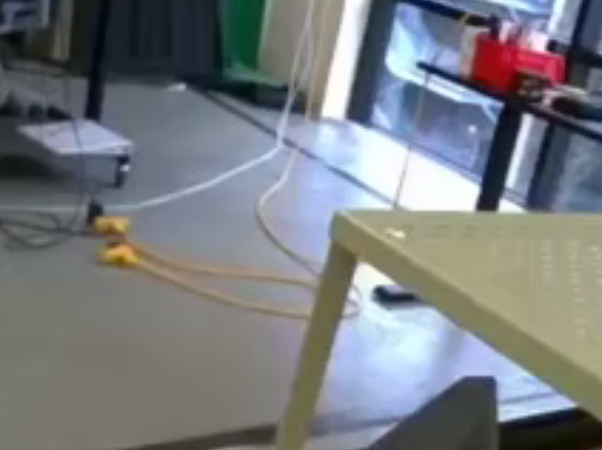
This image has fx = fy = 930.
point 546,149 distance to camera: 393.5 cm.
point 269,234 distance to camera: 340.7 cm.
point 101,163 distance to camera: 351.3 cm.
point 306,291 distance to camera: 296.5 cm.
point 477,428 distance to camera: 8.7 cm.
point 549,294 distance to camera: 31.6 cm.
